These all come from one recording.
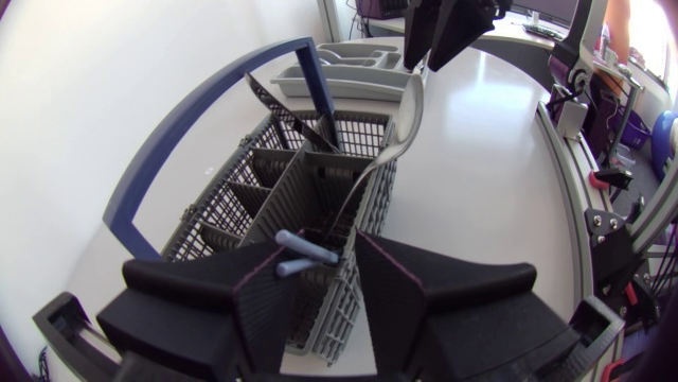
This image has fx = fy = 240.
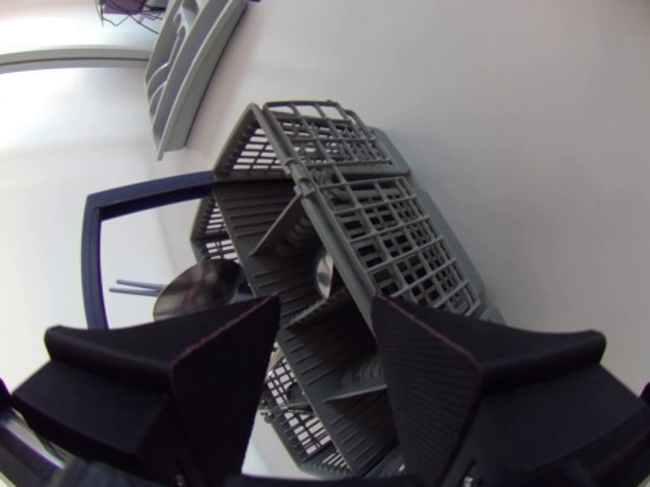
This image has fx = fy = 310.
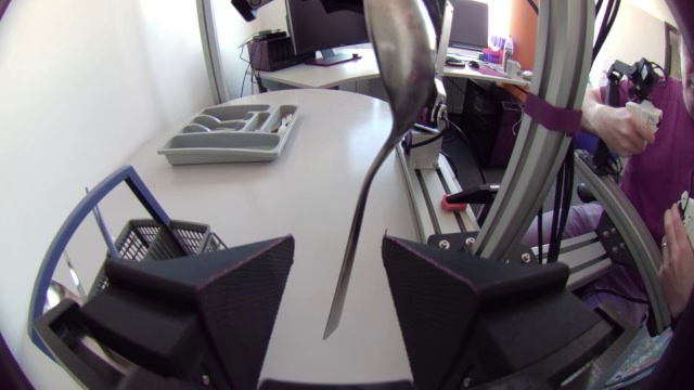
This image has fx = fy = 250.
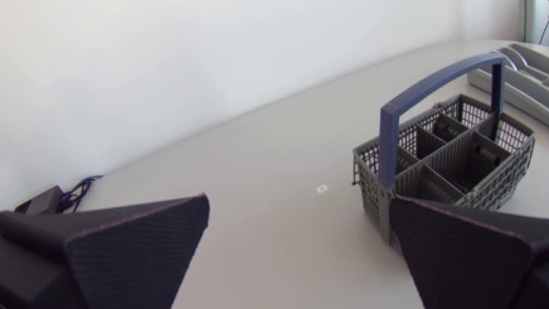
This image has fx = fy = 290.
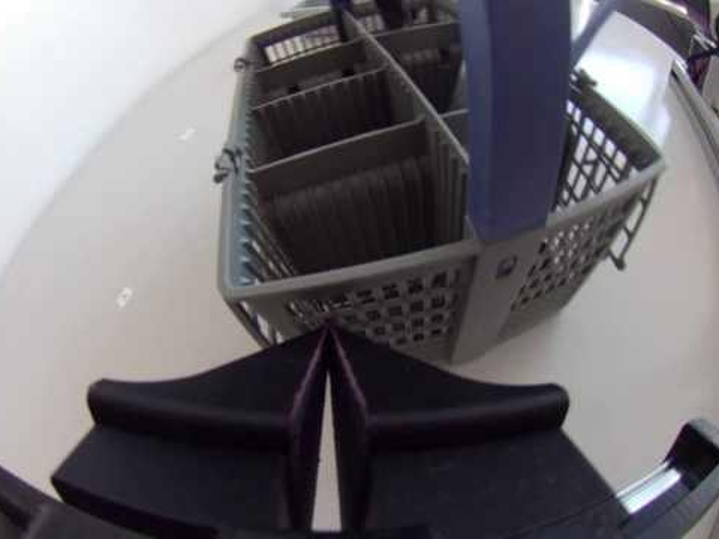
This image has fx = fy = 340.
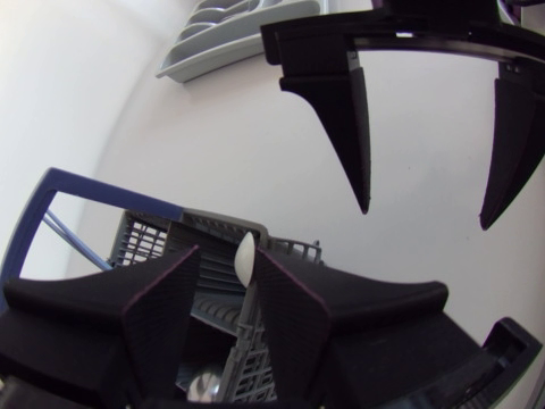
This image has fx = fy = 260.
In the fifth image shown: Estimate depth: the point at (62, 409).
It's roughly 19.5 cm from the lens.
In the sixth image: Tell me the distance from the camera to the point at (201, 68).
Somewhere near 41.9 cm.
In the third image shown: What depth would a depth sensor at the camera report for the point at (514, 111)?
Roughly 128.2 cm from the viewpoint.
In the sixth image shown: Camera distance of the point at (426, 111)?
Maybe 21.3 cm.
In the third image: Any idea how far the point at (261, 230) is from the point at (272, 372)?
Approximately 22.8 cm.
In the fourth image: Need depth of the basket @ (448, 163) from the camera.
Its depth is about 32.0 cm.
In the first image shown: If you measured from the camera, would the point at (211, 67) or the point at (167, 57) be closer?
The point at (167, 57), it seems.
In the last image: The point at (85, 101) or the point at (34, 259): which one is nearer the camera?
The point at (34, 259) is the nearer one.
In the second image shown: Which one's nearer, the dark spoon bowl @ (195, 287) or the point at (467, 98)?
The dark spoon bowl @ (195, 287) is nearer the lens.
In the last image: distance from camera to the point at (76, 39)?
The depth is 46.4 cm.
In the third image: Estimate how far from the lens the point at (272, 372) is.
It's about 20.6 cm away.
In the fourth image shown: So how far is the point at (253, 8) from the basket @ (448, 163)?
Approximately 58.0 cm.
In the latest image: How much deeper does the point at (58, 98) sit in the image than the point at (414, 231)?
The point at (58, 98) sits 26.9 cm further back.
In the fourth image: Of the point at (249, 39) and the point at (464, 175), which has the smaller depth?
The point at (464, 175) sits closer.
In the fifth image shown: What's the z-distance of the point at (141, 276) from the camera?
Its depth is about 25.5 cm.
